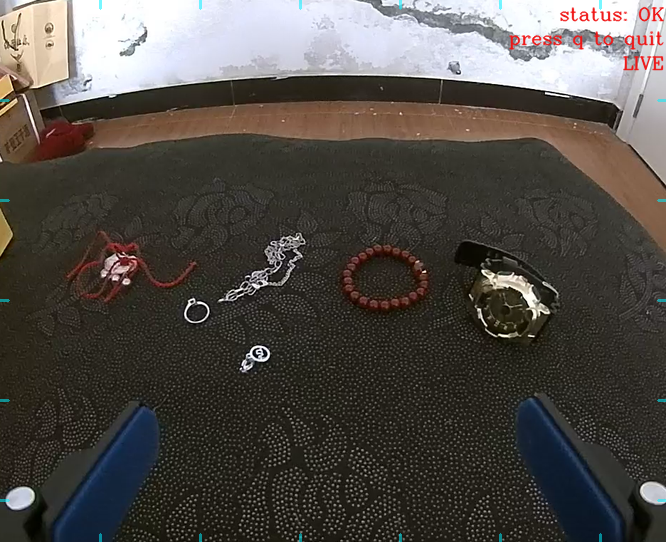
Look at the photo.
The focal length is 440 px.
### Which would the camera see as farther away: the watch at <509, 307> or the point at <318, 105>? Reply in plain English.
The point at <318, 105> is the more distant one.

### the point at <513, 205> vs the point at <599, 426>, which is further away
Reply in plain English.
I'd go with the point at <513, 205>.

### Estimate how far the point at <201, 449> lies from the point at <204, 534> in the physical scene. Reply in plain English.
They're about 5.5 centimeters apart.

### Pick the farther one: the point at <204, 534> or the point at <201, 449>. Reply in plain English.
Looks like the point at <201, 449>.

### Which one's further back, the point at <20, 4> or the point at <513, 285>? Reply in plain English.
The point at <20, 4> is farther.

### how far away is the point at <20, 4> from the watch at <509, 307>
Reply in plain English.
roughly 201.2 centimeters

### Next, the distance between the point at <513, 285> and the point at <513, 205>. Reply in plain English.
16.8 centimeters or so.

